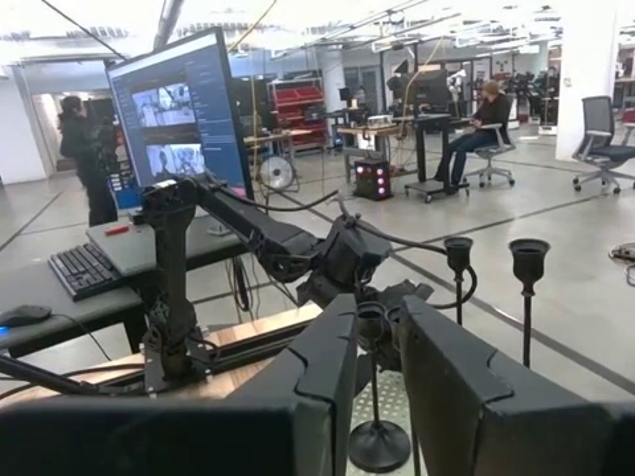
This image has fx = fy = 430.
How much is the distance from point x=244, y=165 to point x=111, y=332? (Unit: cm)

55 centimetres

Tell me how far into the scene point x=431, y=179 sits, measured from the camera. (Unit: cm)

530 centimetres

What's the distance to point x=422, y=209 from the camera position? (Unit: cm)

468 centimetres

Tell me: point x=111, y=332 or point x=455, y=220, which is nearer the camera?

Point x=111, y=332

